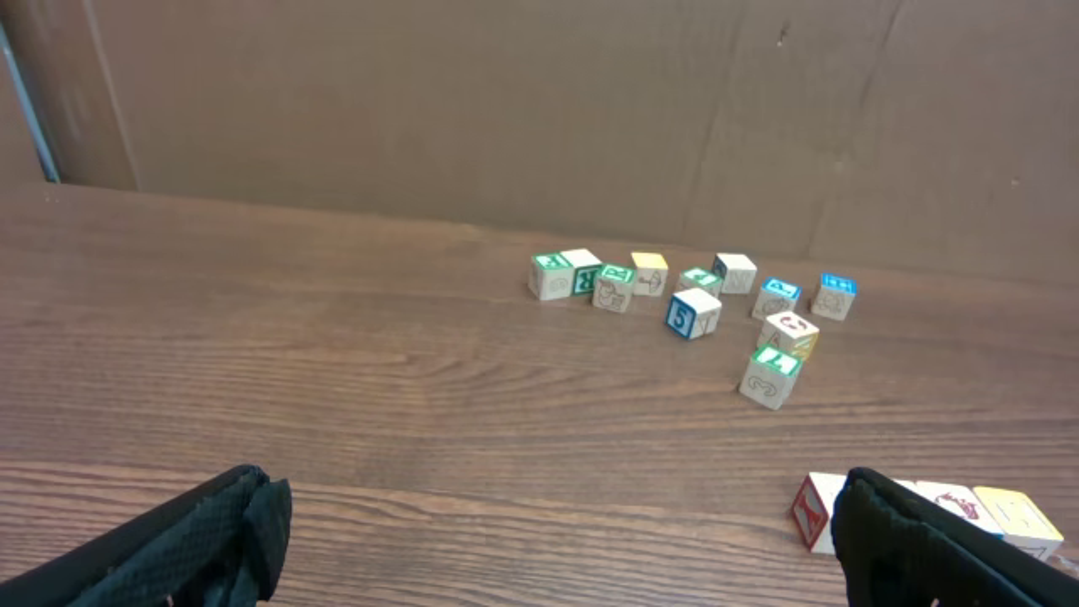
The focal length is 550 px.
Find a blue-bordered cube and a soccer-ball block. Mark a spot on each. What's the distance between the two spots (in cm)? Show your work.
Blue-bordered cube: at (837, 292), depth ≈ 49.9 cm
Soccer-ball block: at (616, 279), depth ≈ 47.1 cm
Offset in the image plane ≈ 20.7 cm
Depth offset = 49.9 − 47.1 = 2.8 cm
Distance = √(offset in the image plane² + depth offset²) = √(20.7² + 2.8²) = 20.9 cm
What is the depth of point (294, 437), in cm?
32.0
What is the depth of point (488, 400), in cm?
36.6
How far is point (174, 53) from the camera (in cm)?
55.6
